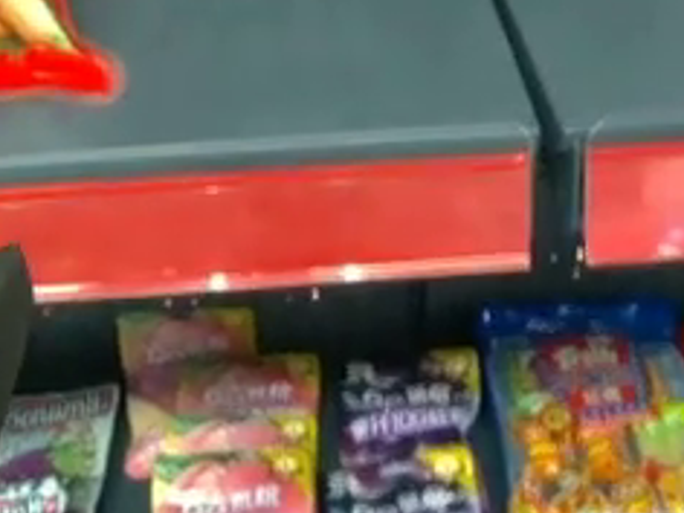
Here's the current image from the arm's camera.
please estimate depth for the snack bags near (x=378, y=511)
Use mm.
655 mm.
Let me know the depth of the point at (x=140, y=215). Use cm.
31.9 cm.
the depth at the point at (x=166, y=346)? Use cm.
76.4 cm.
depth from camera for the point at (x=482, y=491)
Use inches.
26.3 in.
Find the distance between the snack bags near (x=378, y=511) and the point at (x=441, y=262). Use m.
0.372 m.
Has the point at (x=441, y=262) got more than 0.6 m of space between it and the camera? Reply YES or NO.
NO.
